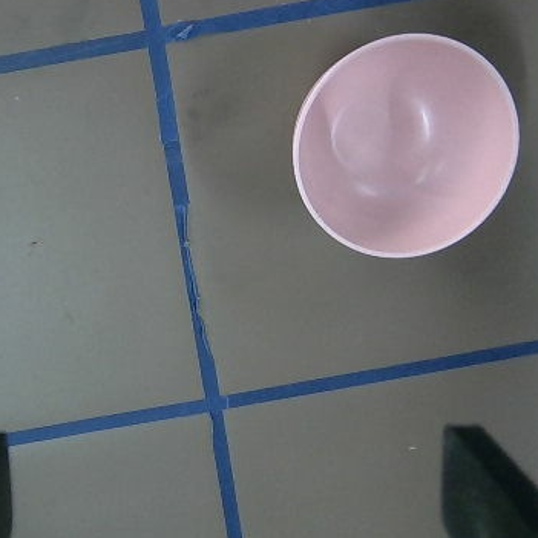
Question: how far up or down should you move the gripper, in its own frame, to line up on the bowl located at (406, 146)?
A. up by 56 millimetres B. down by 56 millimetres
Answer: A

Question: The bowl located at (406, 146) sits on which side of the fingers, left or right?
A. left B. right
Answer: B

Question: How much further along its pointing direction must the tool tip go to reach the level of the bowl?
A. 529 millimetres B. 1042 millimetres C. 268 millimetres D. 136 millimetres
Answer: C

